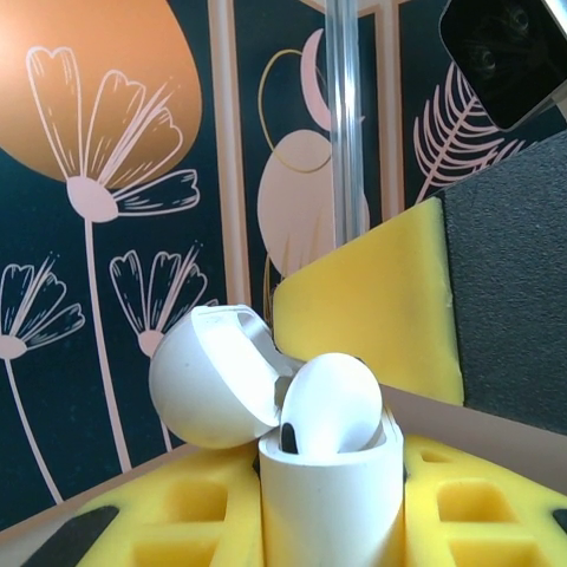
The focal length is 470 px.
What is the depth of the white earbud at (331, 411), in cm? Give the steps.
Real size ≈ 1.5 cm
Edges: (331, 353), (331, 454)
Apparent size = 454 - 353 = 101 px
Depth = focal length × real size / apparent size = 470 × 1.5 / 101 = 7.0 cm
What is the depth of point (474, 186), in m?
0.077
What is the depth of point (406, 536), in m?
0.066
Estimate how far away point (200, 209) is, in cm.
58.3
